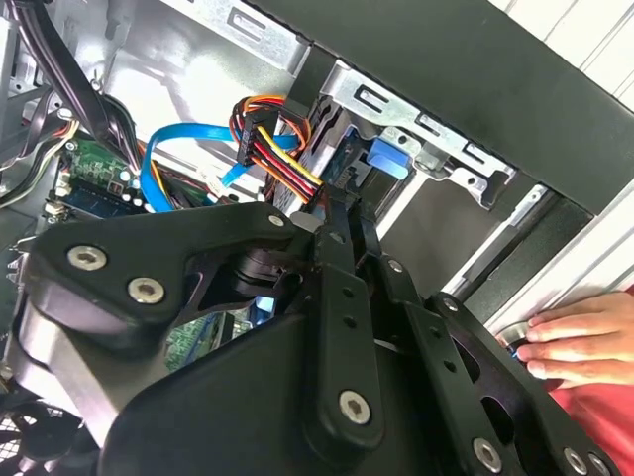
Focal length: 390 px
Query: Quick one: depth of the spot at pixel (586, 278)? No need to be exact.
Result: The depth is 40cm.
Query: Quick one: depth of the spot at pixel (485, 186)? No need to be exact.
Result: The depth is 16cm.
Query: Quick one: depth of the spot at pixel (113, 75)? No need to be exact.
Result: The depth is 29cm.
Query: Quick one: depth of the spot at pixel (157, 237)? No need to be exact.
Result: The depth is 8cm.
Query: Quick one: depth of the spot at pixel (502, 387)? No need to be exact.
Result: The depth is 9cm.
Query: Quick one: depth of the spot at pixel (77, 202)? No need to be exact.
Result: The depth is 29cm.
